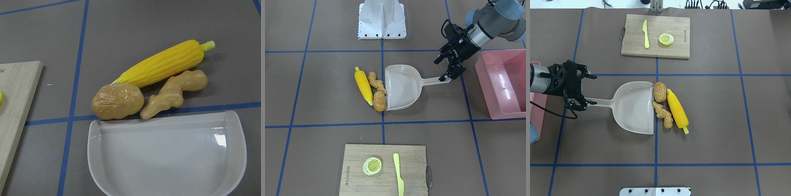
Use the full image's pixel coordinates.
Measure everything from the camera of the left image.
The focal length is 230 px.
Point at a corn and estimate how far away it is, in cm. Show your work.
Location: (164, 62)
Edge pixels: (159, 53), (169, 77)
Size in pixels = √((169 − 159)² + (77 − 53)²) = 26 px
Actual size ≈ 4.7 cm
Distance from the camera = focal length × actual size / size in pixels = 230 × 4.7 / 26 = 41.6 cm
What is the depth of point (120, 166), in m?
0.372
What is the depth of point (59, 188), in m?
0.376
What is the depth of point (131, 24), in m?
0.545
